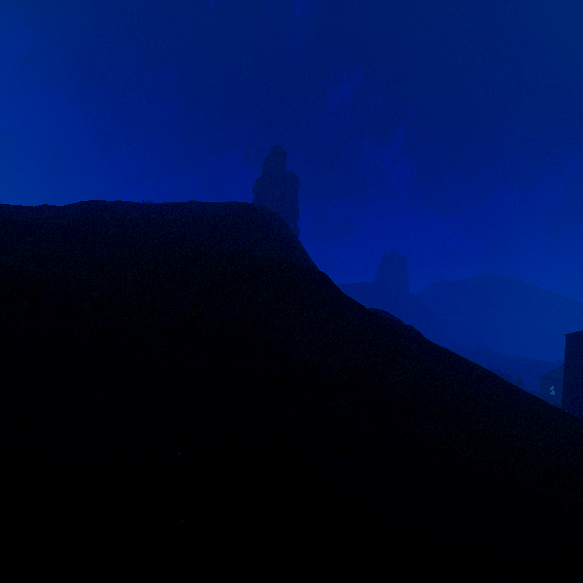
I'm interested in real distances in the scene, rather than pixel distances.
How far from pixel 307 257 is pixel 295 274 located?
59.1ft

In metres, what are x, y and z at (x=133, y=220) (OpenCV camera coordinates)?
(-17.24, -7.79, 33.63)

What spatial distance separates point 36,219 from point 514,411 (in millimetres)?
41995

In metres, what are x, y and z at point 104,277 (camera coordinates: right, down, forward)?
(-12.65, -0.95, 20.76)

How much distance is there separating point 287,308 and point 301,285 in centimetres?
345

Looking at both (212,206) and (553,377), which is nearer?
(212,206)

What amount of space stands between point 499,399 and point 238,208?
36.8 metres

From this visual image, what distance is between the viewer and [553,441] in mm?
17908

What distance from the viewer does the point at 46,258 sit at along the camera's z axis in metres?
22.4

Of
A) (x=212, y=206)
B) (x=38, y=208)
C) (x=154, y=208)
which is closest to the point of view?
(x=38, y=208)

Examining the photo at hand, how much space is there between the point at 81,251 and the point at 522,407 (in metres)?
35.1

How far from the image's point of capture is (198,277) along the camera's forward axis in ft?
72.8

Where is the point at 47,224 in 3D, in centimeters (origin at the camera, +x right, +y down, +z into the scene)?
(-2189, -596, 2741)

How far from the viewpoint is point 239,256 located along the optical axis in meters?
27.5

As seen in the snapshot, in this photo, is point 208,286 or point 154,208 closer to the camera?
point 208,286

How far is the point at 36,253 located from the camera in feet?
74.6

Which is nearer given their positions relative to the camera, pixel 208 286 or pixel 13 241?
pixel 208 286

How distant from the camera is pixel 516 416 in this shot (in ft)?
67.6

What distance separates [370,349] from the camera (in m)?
24.8

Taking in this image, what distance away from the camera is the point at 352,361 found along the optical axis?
2047 cm

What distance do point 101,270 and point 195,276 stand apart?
6.49 metres

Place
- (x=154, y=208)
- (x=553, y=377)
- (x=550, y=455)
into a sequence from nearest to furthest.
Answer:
(x=550, y=455) < (x=154, y=208) < (x=553, y=377)

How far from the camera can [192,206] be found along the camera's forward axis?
4443 cm
